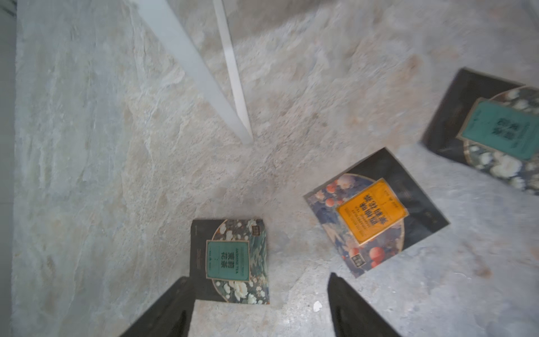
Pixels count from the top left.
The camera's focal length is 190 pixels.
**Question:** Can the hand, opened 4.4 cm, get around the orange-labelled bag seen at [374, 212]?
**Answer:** No.

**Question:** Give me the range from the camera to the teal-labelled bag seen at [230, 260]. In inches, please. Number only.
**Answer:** 7.6

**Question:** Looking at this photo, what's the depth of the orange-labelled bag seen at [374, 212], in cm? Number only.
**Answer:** 17.1

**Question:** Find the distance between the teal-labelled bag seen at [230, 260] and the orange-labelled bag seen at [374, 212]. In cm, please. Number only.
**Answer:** 14.5

